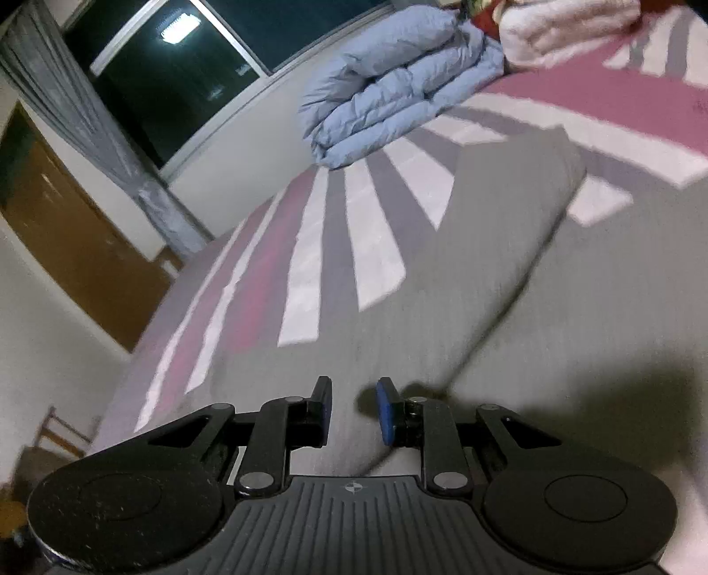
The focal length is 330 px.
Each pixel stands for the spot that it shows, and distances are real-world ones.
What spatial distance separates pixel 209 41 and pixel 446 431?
1.82 metres

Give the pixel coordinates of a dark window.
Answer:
(168, 74)

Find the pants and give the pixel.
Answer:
(508,265)

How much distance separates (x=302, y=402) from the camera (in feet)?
0.31

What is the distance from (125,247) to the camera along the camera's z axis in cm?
153.3

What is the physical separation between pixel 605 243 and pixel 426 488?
20.6 centimetres

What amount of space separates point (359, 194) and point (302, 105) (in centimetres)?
32.8

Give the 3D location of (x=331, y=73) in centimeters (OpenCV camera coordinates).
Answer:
(-4.5, -49.5, 57.5)

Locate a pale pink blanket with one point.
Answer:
[571,26]

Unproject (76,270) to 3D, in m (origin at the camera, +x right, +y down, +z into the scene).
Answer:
(-1.771, -0.220, 1.551)

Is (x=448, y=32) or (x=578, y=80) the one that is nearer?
(x=578, y=80)

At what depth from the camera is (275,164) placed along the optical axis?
1448 millimetres

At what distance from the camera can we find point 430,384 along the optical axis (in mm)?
187

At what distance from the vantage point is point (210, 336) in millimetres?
494

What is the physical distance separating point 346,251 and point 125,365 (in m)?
2.31

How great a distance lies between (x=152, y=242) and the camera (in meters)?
1.56

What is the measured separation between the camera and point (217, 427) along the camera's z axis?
76 millimetres

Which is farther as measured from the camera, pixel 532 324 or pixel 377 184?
pixel 377 184

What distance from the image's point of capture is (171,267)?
1650 millimetres

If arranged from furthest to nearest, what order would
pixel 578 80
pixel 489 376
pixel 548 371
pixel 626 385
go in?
pixel 578 80
pixel 489 376
pixel 548 371
pixel 626 385
